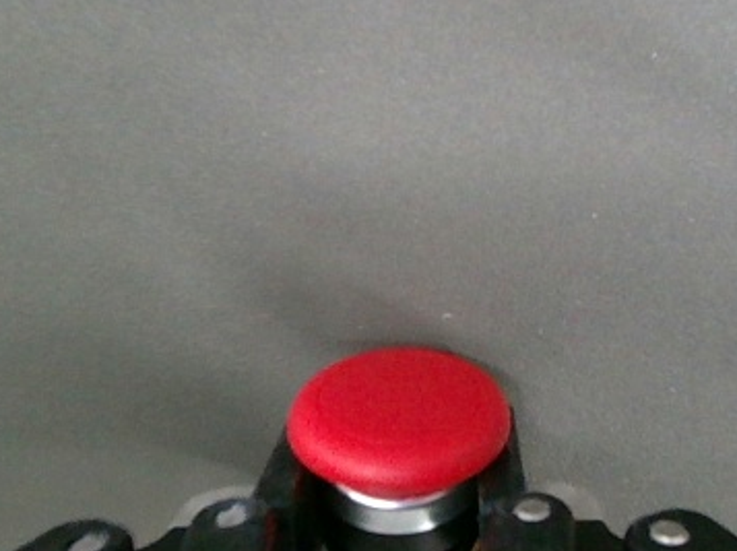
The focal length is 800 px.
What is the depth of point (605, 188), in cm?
14.8
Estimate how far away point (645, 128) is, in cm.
14.6
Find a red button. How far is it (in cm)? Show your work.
Pixel: (399, 419)
Edge pixels: (287, 424), (510, 424)
Apparent size = 510 − 287 = 223 px
Physical size ≈ 3.7 cm
Distance = focal length × physical size ÷ apparent size = 800 × 3.7 ÷ 223 = 13.3 cm
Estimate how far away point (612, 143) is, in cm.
14.6
